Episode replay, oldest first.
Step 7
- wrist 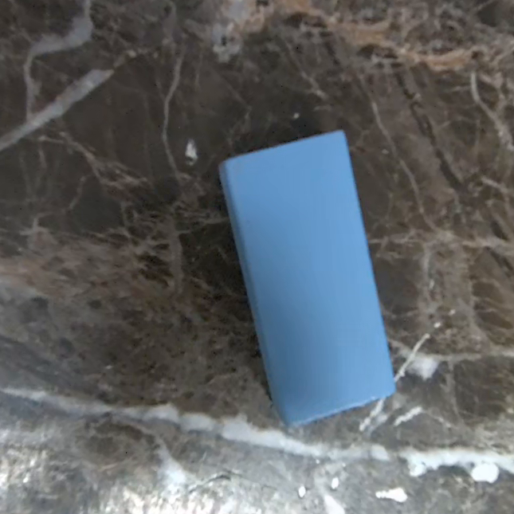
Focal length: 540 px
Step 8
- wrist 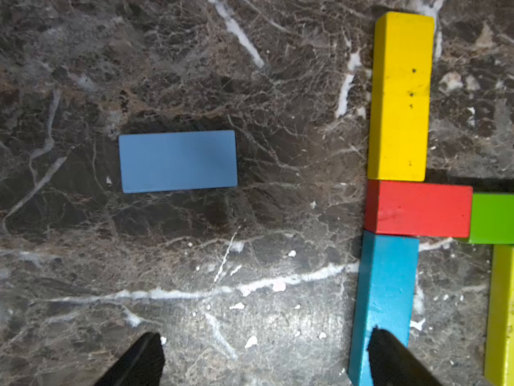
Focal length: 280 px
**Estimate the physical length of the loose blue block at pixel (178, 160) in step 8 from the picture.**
Roughly 6.1 cm.

